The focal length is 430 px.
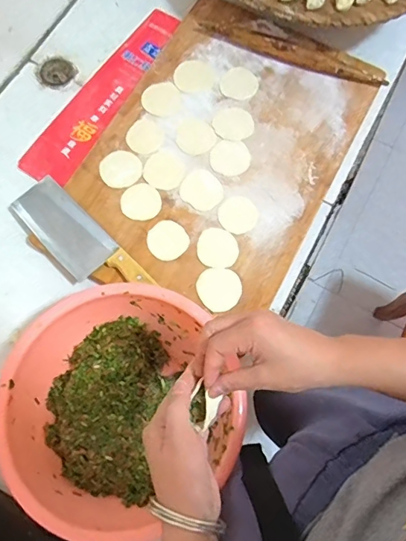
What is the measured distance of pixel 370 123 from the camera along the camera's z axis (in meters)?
0.755

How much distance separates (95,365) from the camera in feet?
1.880

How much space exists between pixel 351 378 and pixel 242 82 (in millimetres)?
577

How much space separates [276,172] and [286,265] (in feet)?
0.517

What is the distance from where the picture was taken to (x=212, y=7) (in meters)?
0.800

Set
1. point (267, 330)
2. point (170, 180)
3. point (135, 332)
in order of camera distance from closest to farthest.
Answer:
1. point (267, 330)
2. point (135, 332)
3. point (170, 180)

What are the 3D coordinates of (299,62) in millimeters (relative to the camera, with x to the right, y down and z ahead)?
(167, -361, 751)

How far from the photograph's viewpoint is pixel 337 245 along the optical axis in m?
1.402

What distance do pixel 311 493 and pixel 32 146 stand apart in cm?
65.0

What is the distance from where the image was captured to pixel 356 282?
139.1 cm

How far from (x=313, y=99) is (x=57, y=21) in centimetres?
49.9

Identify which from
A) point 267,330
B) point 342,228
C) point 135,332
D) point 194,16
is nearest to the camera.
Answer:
point 267,330

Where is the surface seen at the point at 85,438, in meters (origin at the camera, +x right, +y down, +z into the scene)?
(-0.147, 0.210, 0.543)

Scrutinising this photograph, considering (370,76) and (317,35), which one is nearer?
(370,76)

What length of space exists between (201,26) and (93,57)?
8.06 inches

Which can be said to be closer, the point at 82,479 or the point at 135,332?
the point at 82,479

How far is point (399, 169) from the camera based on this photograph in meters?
1.487

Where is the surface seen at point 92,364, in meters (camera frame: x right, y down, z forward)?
(-0.147, 0.124, 0.575)

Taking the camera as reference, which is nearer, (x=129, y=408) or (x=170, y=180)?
(x=129, y=408)

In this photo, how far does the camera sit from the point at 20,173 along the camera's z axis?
2.342 ft

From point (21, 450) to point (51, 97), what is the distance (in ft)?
1.896

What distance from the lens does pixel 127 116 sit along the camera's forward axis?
728 mm

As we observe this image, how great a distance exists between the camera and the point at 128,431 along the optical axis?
54.3 cm
